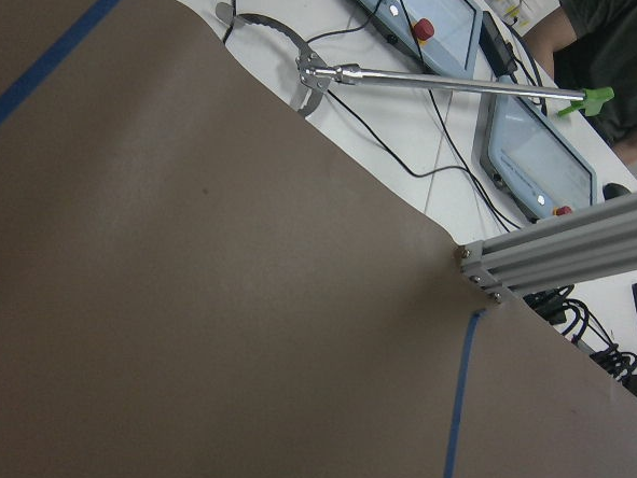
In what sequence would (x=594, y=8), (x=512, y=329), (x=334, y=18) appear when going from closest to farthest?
(x=512, y=329)
(x=334, y=18)
(x=594, y=8)

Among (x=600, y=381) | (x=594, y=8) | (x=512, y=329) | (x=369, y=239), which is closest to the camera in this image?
(x=369, y=239)

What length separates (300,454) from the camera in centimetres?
32.4

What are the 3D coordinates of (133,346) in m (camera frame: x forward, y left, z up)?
(0.279, 0.103, -0.060)

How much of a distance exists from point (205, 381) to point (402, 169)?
438 millimetres

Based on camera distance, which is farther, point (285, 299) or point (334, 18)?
point (334, 18)

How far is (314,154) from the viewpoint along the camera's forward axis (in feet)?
1.347

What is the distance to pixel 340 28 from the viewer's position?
2.168 feet

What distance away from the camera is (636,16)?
1180 mm

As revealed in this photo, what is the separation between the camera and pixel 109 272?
0.927 feet

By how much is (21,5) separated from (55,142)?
8.9cm

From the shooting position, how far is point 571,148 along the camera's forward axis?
0.934 m

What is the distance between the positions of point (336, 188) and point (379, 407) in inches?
6.89

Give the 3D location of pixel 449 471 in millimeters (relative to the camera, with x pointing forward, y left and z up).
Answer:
(401, -105, -185)

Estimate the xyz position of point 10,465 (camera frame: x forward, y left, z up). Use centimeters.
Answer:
(22.9, 14.2, -10.5)

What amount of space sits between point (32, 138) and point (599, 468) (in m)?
0.615

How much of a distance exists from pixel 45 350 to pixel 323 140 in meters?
0.262

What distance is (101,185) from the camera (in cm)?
29.4

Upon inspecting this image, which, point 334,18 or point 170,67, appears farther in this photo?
point 334,18

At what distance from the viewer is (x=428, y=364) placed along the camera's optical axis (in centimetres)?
42.3

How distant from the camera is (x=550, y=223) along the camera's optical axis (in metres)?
0.424

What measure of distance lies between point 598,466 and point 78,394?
1.770ft

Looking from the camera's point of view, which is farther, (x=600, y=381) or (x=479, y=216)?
(x=479, y=216)
